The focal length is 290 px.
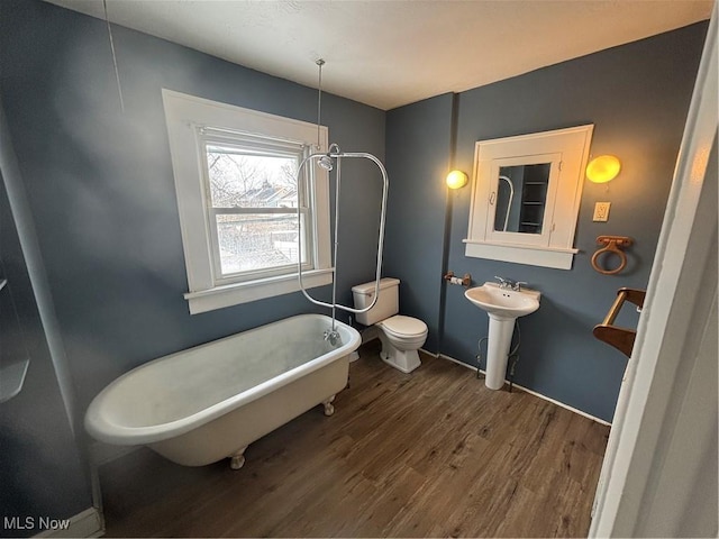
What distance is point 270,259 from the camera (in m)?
2.37

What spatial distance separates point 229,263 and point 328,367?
3.44 feet

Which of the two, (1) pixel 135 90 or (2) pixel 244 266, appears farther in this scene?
(2) pixel 244 266

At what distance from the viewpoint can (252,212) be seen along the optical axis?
2162mm

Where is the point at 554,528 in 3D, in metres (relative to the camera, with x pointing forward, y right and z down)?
(1.36, 0.91, 1.22)

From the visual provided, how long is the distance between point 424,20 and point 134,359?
97.2 inches

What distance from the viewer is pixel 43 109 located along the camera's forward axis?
1344 millimetres

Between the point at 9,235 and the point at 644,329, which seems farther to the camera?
the point at 9,235

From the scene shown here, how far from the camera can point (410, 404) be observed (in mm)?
2193

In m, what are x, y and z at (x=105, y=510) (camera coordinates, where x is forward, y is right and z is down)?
(1.42, -1.24, 1.18)

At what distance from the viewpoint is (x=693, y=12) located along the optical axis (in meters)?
1.39

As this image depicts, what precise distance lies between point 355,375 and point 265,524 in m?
1.29

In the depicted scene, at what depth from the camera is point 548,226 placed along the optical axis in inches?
81.6

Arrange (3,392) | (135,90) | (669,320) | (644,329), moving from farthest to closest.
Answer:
1. (135,90)
2. (3,392)
3. (644,329)
4. (669,320)

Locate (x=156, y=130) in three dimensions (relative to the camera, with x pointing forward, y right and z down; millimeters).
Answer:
(1653, -1154, -789)

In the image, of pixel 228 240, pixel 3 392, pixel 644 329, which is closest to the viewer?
pixel 644 329

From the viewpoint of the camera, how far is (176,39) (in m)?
1.64

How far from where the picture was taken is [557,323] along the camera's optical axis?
2.12 metres

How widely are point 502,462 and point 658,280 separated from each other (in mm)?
1816

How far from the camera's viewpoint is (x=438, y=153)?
2.53m

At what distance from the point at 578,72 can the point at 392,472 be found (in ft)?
8.82

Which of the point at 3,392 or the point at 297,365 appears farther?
the point at 297,365

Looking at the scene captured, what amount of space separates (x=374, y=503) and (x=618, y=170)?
2.34m
